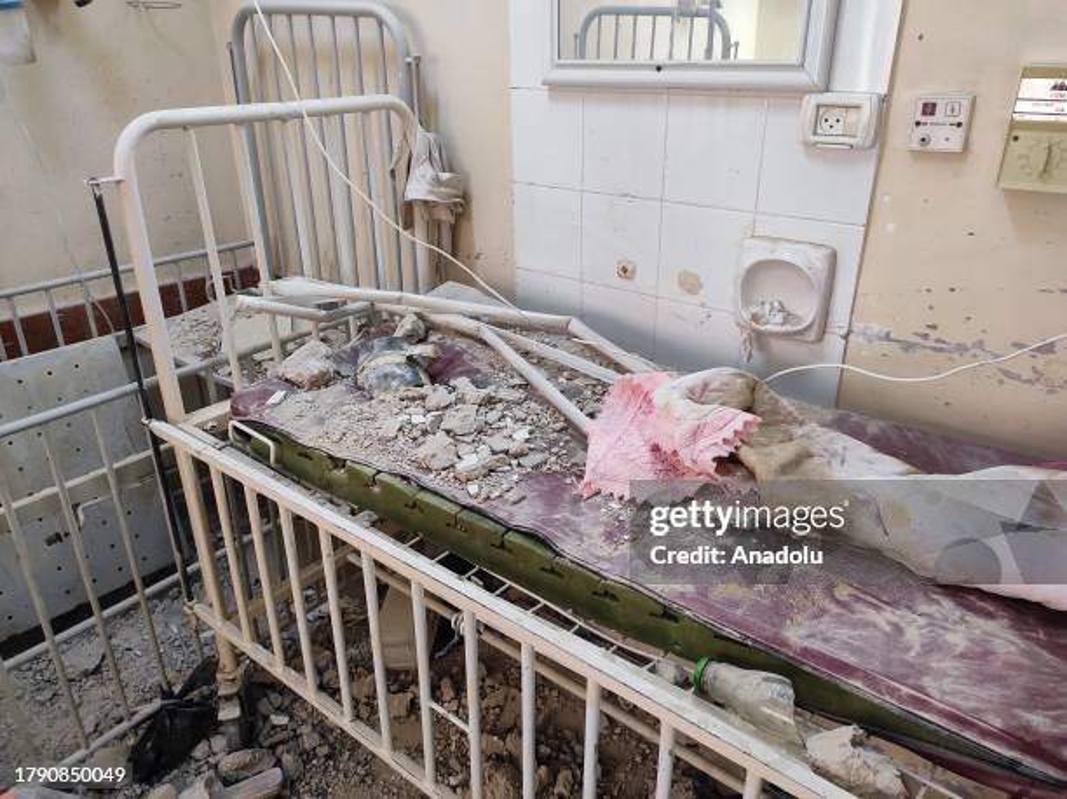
- Determine whether the white switch plate @ x=841, y=121 is narrower than 0.2 m.
- yes
- Need to know the nearer one: the black plastic bag or the white switch plate @ x=841, y=121.
- the white switch plate
